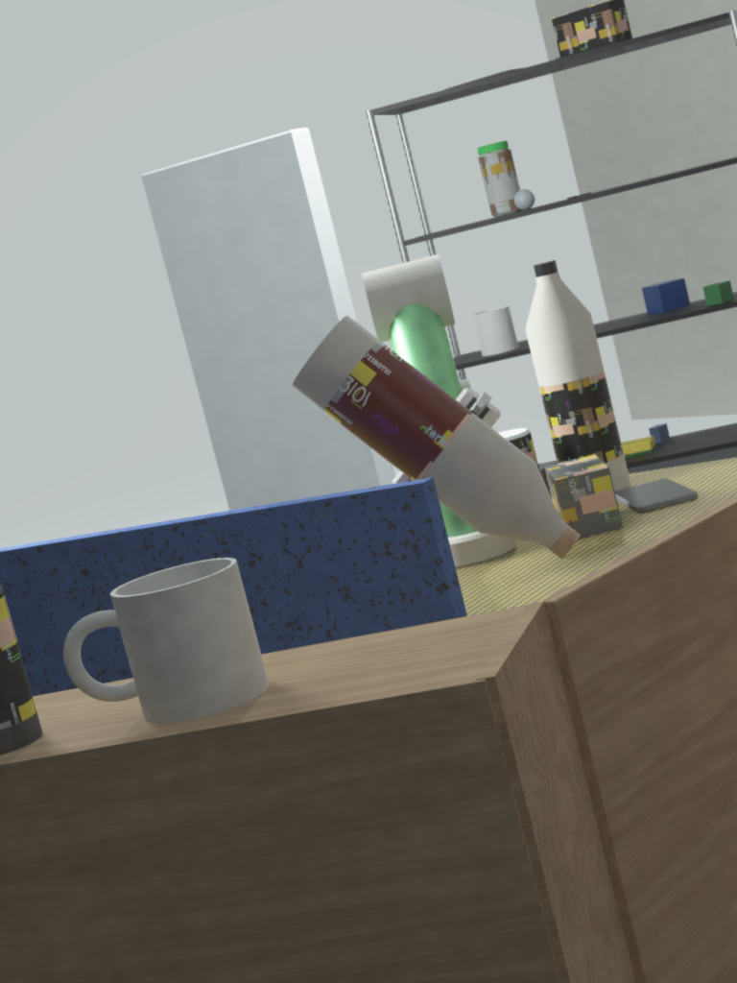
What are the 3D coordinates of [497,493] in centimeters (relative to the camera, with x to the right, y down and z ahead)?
(12.3, 0.2, 176.6)

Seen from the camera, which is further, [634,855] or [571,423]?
[571,423]

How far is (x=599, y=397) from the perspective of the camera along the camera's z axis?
2.420m

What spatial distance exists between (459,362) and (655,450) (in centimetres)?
42.1

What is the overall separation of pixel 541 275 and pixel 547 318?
0.197 feet

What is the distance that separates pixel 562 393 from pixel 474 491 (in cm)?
67.5

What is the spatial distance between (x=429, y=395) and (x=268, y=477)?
244.9 centimetres

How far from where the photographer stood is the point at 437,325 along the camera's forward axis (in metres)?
2.129

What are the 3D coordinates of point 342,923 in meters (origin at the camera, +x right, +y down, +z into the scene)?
(-0.015, 0.244, 1.047)

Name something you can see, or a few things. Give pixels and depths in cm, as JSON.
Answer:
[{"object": "phone", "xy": [654, 495], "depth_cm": 228.3}]

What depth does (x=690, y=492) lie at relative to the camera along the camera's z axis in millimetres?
2242

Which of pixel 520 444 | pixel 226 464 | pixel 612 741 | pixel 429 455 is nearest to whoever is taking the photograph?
pixel 612 741

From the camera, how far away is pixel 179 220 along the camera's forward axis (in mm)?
4159

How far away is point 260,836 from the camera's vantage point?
1.049 m

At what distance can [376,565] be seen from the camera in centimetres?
159.4

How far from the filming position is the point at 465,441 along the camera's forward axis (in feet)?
5.807

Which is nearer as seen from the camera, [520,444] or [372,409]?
[372,409]

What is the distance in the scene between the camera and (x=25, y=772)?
1.080 meters
